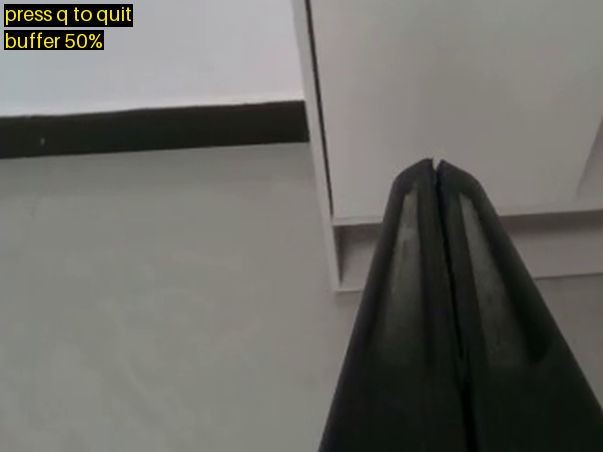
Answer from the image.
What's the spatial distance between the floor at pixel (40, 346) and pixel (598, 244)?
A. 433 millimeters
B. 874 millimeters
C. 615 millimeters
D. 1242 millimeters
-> C. 615 millimeters
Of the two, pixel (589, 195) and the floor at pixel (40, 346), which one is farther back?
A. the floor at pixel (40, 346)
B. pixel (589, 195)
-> A. the floor at pixel (40, 346)
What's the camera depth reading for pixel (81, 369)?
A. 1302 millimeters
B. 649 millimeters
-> B. 649 millimeters
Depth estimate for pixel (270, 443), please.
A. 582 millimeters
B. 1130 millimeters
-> A. 582 millimeters
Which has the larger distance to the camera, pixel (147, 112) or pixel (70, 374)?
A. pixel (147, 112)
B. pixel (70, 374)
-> A. pixel (147, 112)
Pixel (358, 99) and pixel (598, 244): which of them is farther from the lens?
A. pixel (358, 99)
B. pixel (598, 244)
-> B. pixel (598, 244)
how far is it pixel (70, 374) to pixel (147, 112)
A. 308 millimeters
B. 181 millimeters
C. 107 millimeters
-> A. 308 millimeters
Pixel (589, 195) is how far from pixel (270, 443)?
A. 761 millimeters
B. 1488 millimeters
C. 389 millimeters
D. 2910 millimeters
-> C. 389 millimeters
